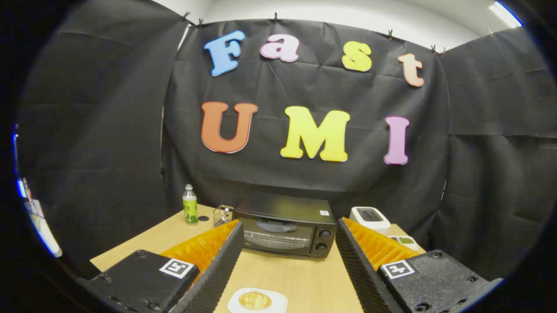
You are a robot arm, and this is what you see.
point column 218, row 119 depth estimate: 97.7 cm.
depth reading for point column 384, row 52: 91.2 cm.
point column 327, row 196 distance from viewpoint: 91.8 cm.
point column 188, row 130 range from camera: 96.6 cm.
